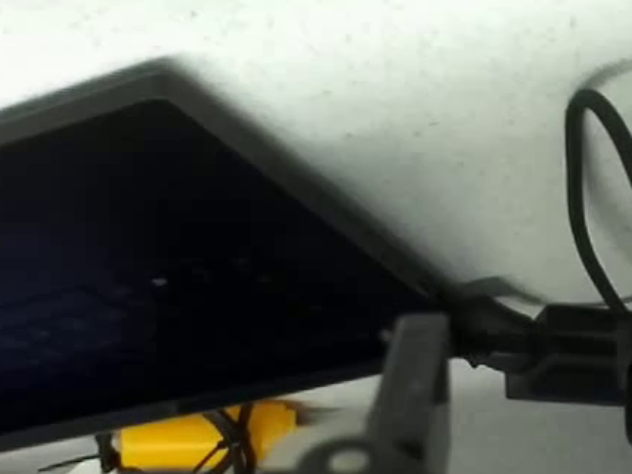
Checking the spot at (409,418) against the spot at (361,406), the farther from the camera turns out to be the spot at (361,406).
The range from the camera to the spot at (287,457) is 64cm.
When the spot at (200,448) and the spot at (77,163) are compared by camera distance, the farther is the spot at (200,448).
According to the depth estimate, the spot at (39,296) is 48cm from the camera.
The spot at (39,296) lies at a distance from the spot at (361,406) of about 24cm.
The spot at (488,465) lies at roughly 65cm from the camera.
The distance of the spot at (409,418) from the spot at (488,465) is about 55cm.
